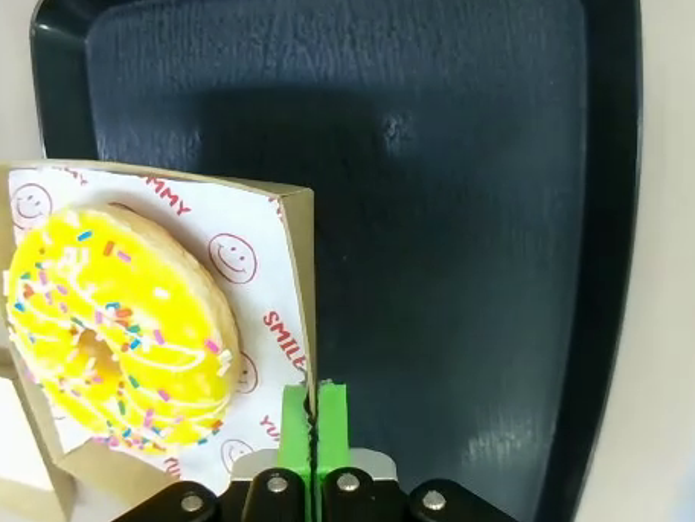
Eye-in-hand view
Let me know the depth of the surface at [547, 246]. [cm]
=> 25.7 centimeters.
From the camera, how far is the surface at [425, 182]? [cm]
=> 25.6 centimeters.
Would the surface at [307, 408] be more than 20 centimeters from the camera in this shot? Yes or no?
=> No.
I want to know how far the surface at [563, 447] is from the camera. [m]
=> 0.284 meters.
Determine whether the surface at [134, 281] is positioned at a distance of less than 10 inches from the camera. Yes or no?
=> Yes.
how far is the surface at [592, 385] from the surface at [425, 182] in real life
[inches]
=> 5.2 inches.
